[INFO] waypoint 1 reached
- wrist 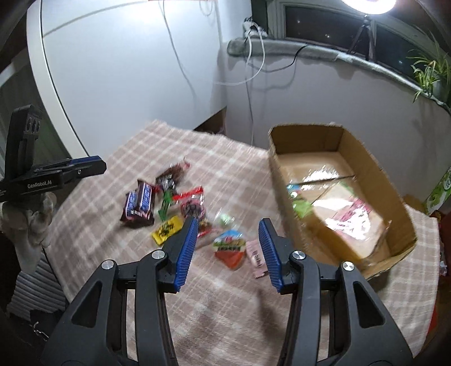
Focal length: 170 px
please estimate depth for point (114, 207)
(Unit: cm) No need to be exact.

26 cm

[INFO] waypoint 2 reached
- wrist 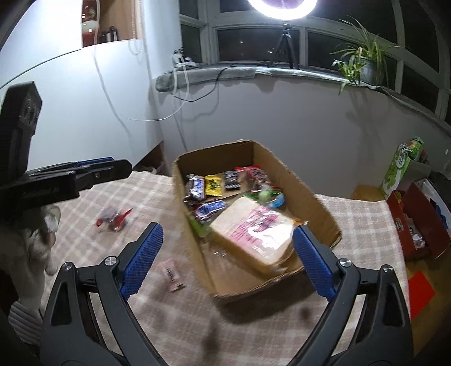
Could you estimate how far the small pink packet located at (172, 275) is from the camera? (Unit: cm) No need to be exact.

20 cm

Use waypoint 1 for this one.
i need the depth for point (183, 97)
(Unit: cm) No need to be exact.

55 cm

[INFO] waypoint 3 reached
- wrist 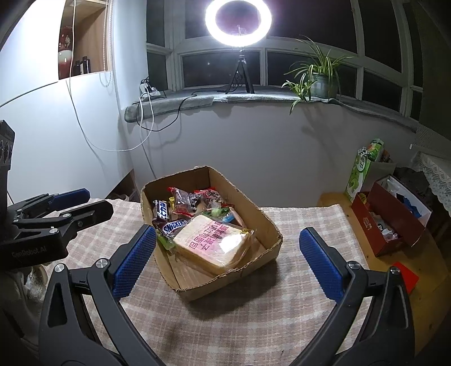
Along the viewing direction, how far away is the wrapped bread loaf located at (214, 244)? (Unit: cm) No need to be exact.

24 cm

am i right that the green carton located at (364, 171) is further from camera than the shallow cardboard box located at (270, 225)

Yes

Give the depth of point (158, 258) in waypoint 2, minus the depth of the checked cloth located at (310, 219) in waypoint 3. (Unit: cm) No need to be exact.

-10 cm

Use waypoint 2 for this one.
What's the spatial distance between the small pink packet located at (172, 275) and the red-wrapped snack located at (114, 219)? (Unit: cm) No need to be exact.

14 cm

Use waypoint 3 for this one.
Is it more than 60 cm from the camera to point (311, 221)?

No

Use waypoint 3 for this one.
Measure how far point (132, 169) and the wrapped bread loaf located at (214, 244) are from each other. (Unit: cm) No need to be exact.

76 cm

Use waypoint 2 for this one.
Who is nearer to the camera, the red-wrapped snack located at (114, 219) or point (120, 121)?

The red-wrapped snack located at (114, 219)

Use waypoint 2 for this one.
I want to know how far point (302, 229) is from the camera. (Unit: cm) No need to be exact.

10 cm

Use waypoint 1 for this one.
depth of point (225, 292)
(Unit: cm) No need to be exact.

17 cm

